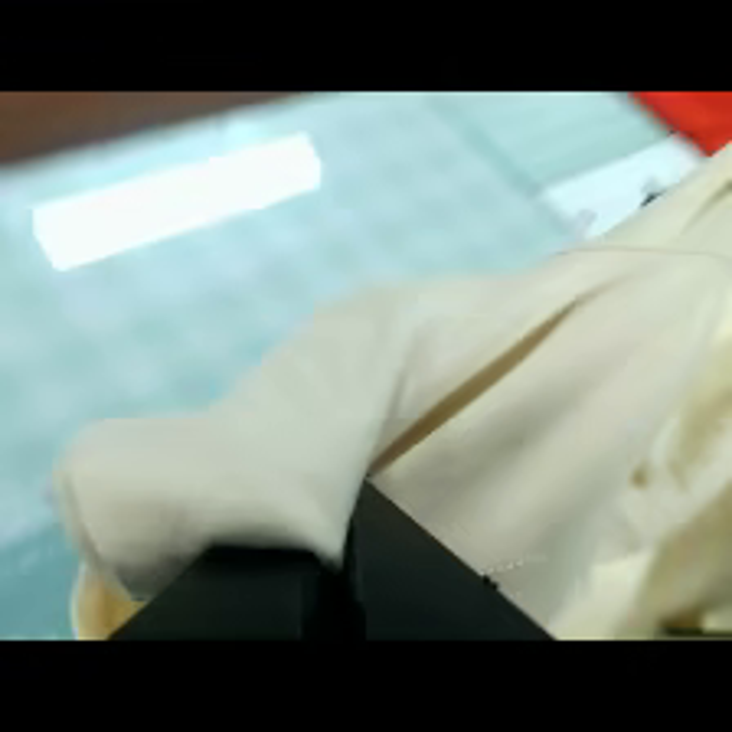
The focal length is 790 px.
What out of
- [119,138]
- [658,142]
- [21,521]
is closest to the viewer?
[21,521]

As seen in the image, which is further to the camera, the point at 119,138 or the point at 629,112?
the point at 629,112

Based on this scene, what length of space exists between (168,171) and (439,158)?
0.32 metres

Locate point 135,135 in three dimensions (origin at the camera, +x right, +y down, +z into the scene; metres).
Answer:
(-0.208, -0.246, 0.794)

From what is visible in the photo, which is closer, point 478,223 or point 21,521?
point 21,521

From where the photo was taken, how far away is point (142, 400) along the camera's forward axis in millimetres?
664

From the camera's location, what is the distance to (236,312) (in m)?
0.73

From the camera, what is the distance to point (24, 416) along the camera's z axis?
625mm

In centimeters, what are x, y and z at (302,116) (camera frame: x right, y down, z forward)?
(-4.4, -29.5, 88.1)

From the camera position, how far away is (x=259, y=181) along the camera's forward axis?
2.678ft

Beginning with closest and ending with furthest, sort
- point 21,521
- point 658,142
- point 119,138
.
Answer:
point 21,521 → point 119,138 → point 658,142

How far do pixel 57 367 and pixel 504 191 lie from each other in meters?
0.55

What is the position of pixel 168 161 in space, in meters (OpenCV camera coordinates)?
(-0.174, -0.219, 0.791)

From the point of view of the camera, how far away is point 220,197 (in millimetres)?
790

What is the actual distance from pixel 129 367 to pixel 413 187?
0.39 m

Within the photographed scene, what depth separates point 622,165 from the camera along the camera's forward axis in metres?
1.02

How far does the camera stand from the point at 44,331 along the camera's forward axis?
2.166 ft

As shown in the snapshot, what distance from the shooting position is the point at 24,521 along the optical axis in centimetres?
58.5

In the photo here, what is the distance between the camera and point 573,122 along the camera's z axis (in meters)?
1.03

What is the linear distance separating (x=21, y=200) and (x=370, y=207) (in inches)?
13.78

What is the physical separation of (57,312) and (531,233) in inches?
20.80

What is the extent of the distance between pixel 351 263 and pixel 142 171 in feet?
0.74
